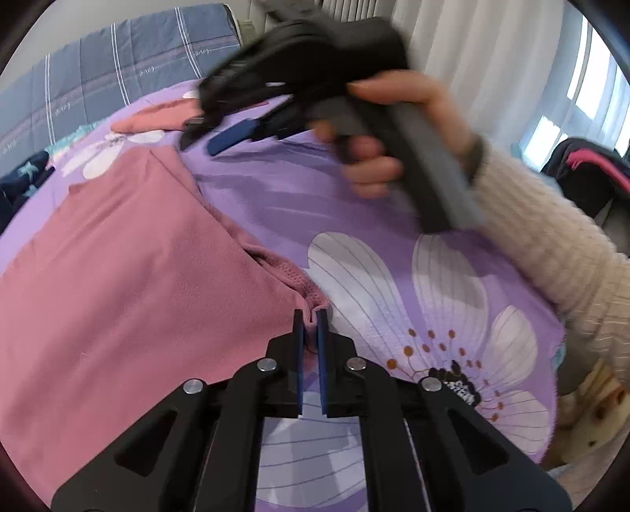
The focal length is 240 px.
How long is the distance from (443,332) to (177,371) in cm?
16.1

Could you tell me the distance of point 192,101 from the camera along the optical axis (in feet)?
1.331

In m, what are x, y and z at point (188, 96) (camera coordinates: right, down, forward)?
(-0.304, -0.388, 0.437)

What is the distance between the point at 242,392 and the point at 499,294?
0.206 meters

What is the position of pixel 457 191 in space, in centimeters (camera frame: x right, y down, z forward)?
(8.0, -3.6, 11.4)

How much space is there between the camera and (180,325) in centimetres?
11.5

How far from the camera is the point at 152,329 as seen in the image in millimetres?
110

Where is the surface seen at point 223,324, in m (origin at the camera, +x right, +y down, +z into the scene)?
(-0.048, 0.036, 0.119)

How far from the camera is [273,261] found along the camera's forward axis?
13.7cm

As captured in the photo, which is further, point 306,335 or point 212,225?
point 212,225

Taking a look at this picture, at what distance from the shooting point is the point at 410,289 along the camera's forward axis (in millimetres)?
152

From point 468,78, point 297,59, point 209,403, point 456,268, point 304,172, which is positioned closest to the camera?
point 209,403

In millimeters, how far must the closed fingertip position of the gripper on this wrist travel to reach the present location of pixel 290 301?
16

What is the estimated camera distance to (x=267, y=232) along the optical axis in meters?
0.160

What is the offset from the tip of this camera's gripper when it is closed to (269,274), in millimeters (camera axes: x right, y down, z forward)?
(-24, -25, 3)

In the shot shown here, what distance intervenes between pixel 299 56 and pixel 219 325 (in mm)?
146

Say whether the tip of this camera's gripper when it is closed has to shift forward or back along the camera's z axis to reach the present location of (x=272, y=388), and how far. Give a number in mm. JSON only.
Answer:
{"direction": "back", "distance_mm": 58}

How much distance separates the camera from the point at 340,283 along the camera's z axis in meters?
0.146

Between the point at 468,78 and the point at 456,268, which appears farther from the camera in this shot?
the point at 468,78

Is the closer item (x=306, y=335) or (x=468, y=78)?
(x=306, y=335)

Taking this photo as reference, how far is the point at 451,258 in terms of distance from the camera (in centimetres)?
17.4

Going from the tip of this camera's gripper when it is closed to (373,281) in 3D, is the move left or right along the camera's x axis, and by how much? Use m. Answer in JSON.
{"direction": "right", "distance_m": 0.039}

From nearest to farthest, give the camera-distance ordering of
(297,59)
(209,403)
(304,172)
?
(209,403) < (297,59) < (304,172)

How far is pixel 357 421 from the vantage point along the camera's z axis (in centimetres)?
10.4

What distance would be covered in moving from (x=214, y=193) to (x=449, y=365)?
20.9cm

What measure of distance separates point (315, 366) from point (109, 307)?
131 mm

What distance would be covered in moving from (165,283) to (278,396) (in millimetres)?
100
